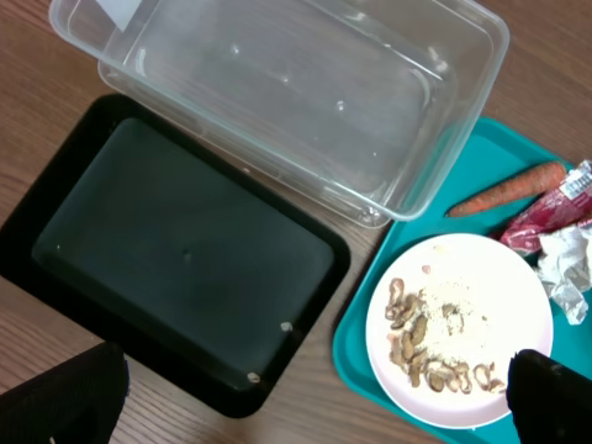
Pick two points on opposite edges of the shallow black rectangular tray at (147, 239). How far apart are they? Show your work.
True span ≈ 27.8 cm
Opposite edges: (43, 173), (302, 338)
Span in the image = √((302 - 43)² + (338 - 173)²) = 307 px
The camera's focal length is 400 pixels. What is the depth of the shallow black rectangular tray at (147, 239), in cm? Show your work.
Distance from the camera = focal length · true span / span in the image = 400 · 27.8 / 307 = 36.2 cm
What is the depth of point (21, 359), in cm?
36.4
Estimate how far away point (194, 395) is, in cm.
36.4
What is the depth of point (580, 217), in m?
0.394
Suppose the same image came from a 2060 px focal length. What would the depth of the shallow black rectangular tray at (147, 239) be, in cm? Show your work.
Distance from the camera = focal length · true span / span in the image = 2060 · 27.8 / 307 = 186.5 cm
